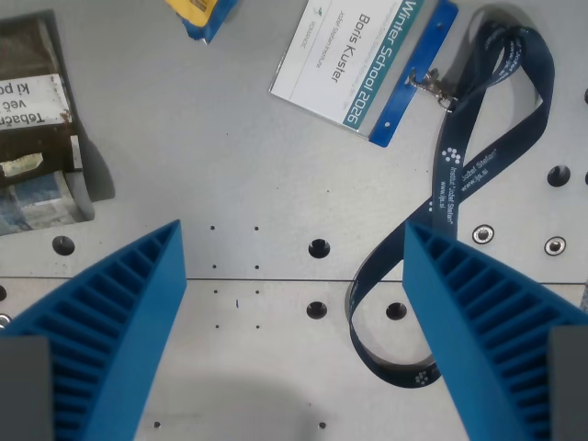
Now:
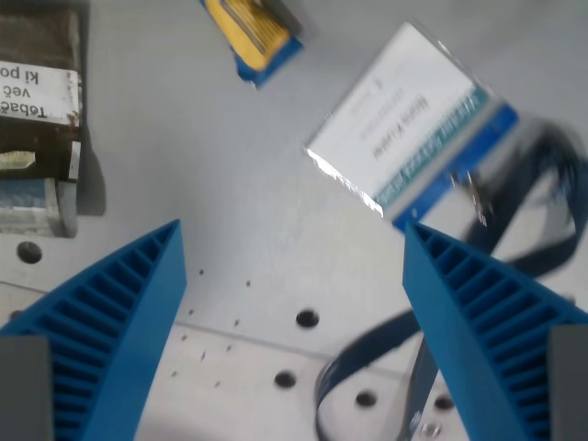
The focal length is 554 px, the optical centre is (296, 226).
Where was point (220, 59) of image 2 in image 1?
[172, 28]
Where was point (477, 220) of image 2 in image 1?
[447, 114]
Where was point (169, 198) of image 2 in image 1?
[166, 167]
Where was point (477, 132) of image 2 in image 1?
[422, 31]
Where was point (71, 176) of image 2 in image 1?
[76, 167]
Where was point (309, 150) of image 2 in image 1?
[273, 92]
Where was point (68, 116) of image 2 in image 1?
[61, 115]
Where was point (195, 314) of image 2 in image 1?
[218, 267]
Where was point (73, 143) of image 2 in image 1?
[71, 137]
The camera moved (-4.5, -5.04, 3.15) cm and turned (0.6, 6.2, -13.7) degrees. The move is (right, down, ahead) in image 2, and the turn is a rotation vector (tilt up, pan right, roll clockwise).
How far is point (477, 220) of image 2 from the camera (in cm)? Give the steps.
In image 1: (447, 114)
Lens distortion: small
Without the rotation = (447, 114) rotated by (-0.6, -6.2, 13.7) degrees = (405, 154)
Parallax in x = 405 - 477 = -72 px
Pixels from centre = 405 - 296 = 109 px
Depth = (focal length * move right - pixels from centre * move ahead) / parallax = (554 * (-4.5) - 109 * 3.15) / (-72) = (-2493 - 343.35) / (-72) = -2836.35 / (-72) = 39.4 cm
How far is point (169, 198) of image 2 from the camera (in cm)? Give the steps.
In image 1: (166, 167)
Lens distortion: small
Without the rotation = (166, 167) rotated by (-0.6, -6.2, 13.7) degrees = (119, 134)
Parallax in y = 134 - 198 = -64 px
Pixels from centre = 134 - 226 = -92 px
Depth = (focal length * move down - pixels from centre * move ahead) / parallax = (554 * (-5.04) - (-92) * 3.15) / (-64) = (-2792.16 - (-289.8)) / (-64) = -2502.36 / (-64) = 39.1 cm
